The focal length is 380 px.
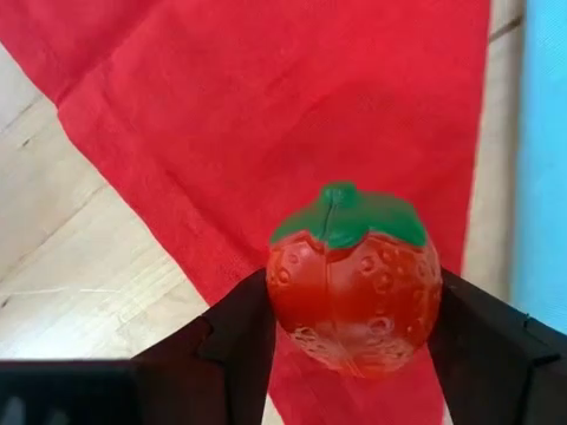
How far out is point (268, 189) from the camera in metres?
0.126

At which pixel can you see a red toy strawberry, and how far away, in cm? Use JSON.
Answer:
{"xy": [353, 294], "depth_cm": 7.4}

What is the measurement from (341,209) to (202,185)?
62mm

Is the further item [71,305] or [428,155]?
[71,305]

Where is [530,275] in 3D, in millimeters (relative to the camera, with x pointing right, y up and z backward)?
(74, -19, -110)

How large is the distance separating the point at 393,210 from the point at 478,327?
0.095 ft

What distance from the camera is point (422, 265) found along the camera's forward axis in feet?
0.257

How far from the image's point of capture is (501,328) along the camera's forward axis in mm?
65

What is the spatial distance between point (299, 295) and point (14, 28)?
5.57 inches

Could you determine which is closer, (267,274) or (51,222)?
(267,274)

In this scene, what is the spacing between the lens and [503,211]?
112 mm

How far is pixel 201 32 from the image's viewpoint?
126 millimetres

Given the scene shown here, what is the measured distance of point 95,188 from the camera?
0.462 ft

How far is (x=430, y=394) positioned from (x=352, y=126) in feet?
0.255

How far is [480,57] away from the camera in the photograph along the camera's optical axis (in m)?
0.111

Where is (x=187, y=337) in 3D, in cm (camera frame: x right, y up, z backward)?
(-1.6, -2.1, -6.6)

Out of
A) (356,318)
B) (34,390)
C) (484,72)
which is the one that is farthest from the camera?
(484,72)

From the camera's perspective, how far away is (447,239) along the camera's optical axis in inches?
4.58
